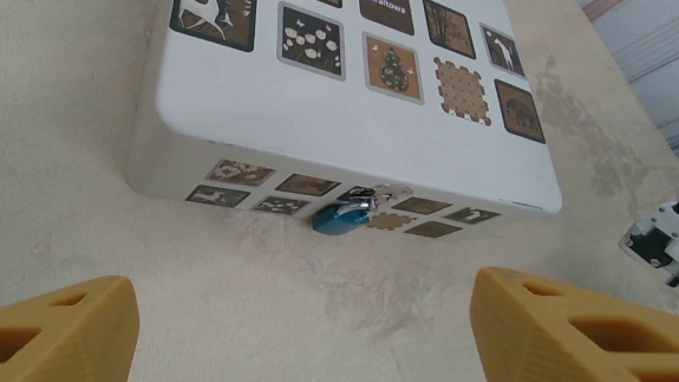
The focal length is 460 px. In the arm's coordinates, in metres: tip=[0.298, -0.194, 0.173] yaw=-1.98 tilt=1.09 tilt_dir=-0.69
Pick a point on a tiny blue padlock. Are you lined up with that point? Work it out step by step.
Tiny blue padlock: at (339, 217)
Spot straight below the gripper: (141, 358)
Gap right in the picture ≈ 0.090 m
Gap up in the picture ≈ 0.073 m
Picture right, in the arm's axes = (cos(yaw), sin(yaw)) = (cos(-1.98), sin(-1.98)) = (-0.398, -0.917)
Picture up, in the arm's axes = (-sin(yaw), cos(yaw)) = (0.917, -0.398)
Move = gap right × picture right + gap up × picture up = 0.090 × (-0.398, -0.917) + 0.073 × (0.917, -0.398) = (0.031, -0.112) m
Goal = tip + move = (0.298, -0.194) + (0.031, -0.112) = (0.329, -0.306) m
Length of the move = √(0.031² + (-0.112)²) = 0.116 m
Lined up (within 0.02 m)? 0.116 ≥ 0.02, so no
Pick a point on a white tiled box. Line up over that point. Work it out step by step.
White tiled box: at (337, 79)
Spot straight below the gripper: (141, 358)
Gap right in the picture ≈ 0.057 m
Gap up in the picture ≈ 0.121 m
Picture right, in the arm's axes = (cos(yaw), sin(yaw)) = (cos(-1.98), sin(-1.98)) = (-0.398, -0.917)
Picture up, in the arm's axes = (-sin(yaw), cos(yaw)) = (0.917, -0.398)
Move = gap right × picture right + gap up × picture up = 0.057 × (-0.398, -0.917) + 0.121 × (0.917, -0.398) = (0.088, -0.100) m
Goal = tip + move = (0.298, -0.194) + (0.088, -0.100) = (0.386, -0.294) m
Length of the move = √(0.088² + (-0.100)²) = 0.133 m
Lined up before moving (within 0.02 m)? 0.133 ≥ 0.02, so no
